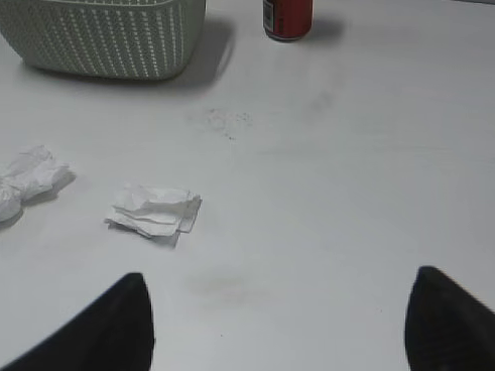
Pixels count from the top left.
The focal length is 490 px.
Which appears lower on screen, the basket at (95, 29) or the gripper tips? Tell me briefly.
The gripper tips are lower in the picture.
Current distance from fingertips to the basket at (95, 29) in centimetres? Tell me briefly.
32.5 cm, roughly.
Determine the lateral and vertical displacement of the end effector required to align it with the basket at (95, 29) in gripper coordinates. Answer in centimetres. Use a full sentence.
The gripper should go 13.3 cm to the left and 4.0 cm up.
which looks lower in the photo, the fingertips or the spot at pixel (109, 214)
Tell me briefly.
The fingertips are lower in the photo.
